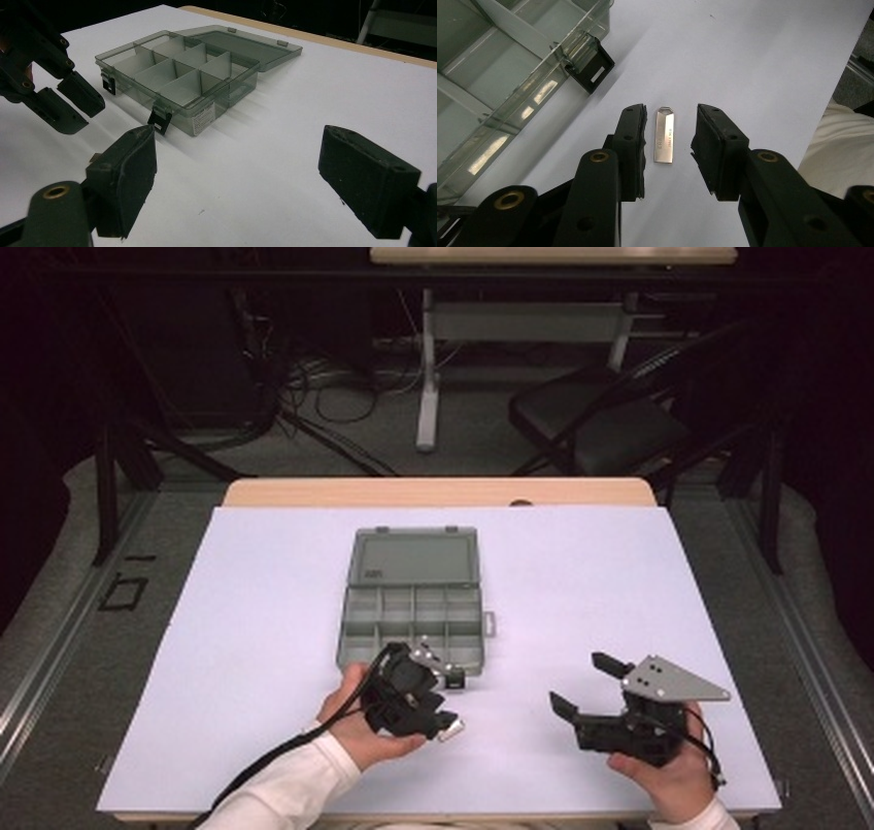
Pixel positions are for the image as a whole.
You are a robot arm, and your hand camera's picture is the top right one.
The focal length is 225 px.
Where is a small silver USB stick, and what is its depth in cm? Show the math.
Pixel: (665, 135)
Opposite edges: (664, 107), (664, 163)
Size in pixels = 163 - 107 = 56 px
Physical size ≈ 3.9 cm
Depth = focal length × physical size / size in pixels = 225 × 3.9 / 56 = 15.7 cm
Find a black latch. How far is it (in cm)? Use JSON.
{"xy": [593, 73], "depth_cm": 14.5}
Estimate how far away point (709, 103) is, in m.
0.170
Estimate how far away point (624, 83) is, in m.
0.161
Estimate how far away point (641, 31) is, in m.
0.173
